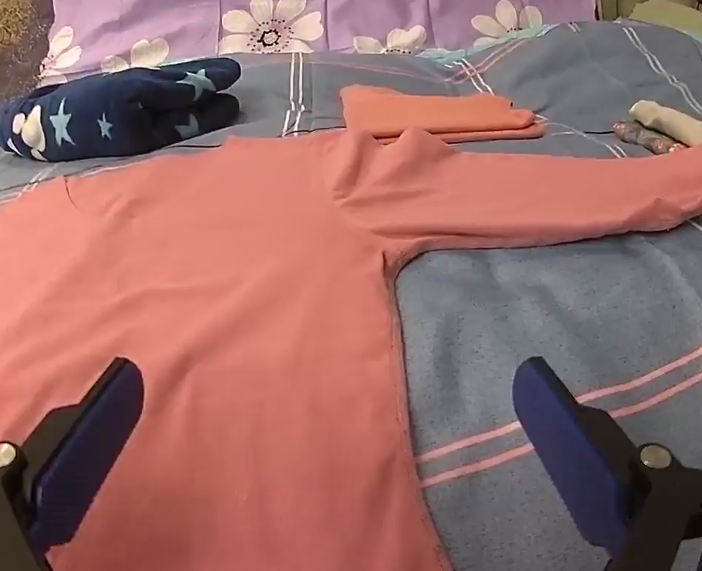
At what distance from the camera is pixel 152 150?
42.6 cm

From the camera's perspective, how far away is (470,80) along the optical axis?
67.6 centimetres

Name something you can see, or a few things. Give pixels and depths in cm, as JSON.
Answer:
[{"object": "outstretched sleeve", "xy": [585, 198], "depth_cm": 29.4}, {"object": "shirt", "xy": [215, 317], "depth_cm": 26.4}, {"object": "blue checked bedspread", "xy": [659, 324], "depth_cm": 22.5}]

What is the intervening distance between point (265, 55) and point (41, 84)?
607mm

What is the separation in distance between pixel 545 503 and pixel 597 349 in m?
0.09

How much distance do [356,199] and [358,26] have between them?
74.6 centimetres

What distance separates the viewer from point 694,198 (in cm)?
25.8

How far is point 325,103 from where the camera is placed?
0.58m

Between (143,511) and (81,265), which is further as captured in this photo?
(81,265)

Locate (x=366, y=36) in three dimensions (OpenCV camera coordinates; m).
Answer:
(0.040, -0.539, 0.885)

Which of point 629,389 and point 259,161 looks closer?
point 629,389

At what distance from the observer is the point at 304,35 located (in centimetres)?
88.1

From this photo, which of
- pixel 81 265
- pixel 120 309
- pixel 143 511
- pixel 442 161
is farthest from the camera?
pixel 442 161

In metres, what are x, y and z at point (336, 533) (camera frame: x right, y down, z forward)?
(-0.005, 0.106, 0.173)

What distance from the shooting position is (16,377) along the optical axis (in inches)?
8.74

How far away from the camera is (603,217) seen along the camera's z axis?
0.27 metres

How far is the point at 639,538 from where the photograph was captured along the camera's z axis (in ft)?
0.17

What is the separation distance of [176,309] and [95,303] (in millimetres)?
64
